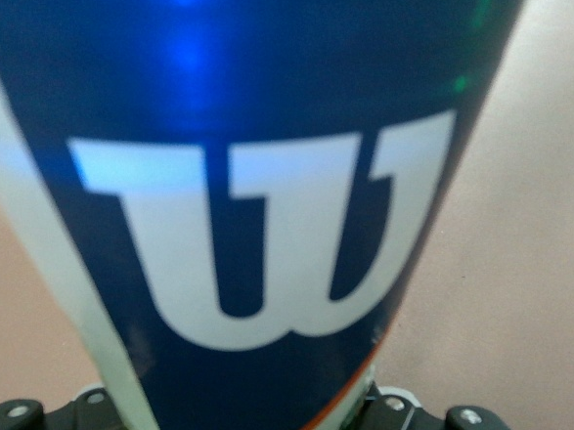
- To aim straight at the can, how far up or down in the end effector's frame should the gripper travel in m?
- 0.080m up
- For this image, determine the depth of the can. Measure in m.
- around 0.046m
